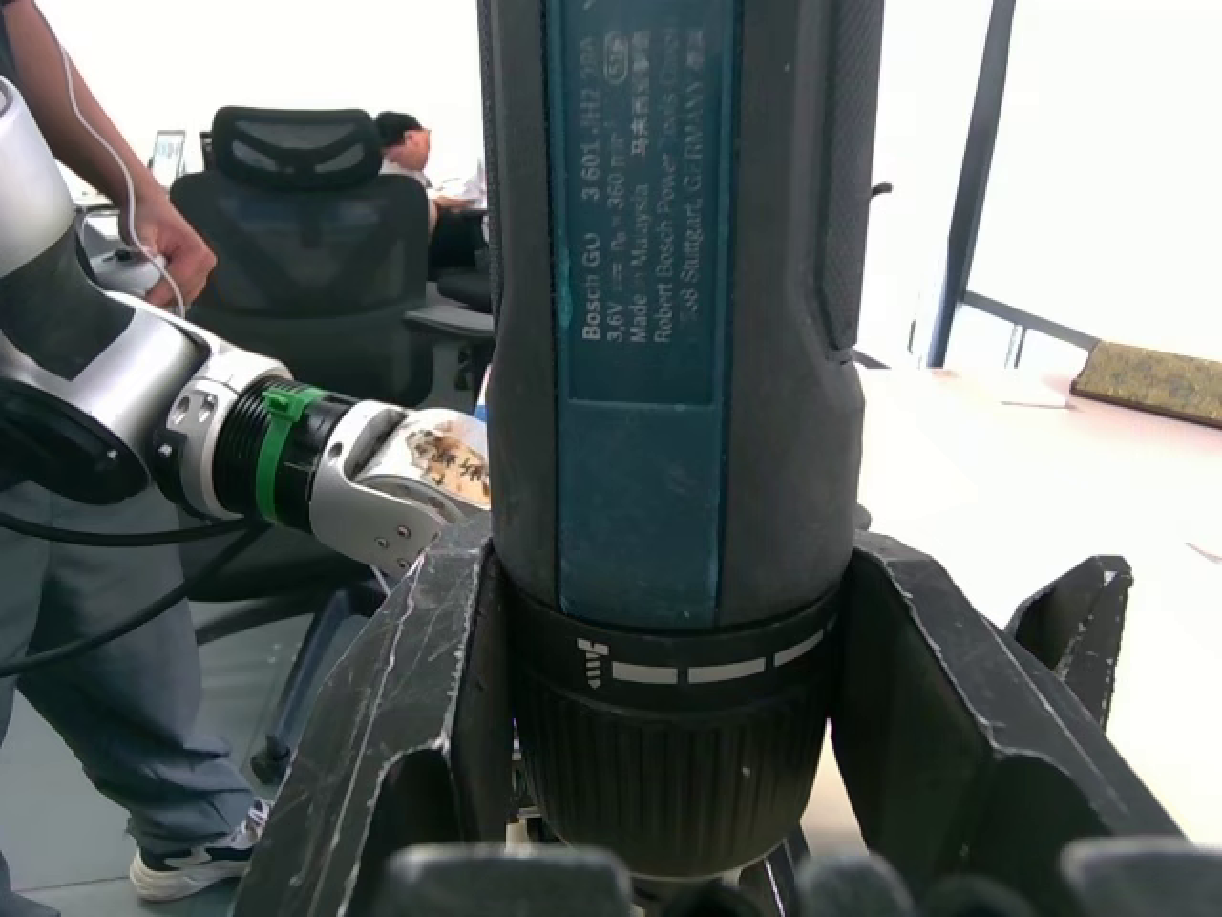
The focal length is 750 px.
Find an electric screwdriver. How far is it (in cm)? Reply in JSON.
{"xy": [680, 144], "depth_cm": 5.9}
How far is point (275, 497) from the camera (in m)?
0.279
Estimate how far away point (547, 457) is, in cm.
6.7
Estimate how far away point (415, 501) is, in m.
0.257
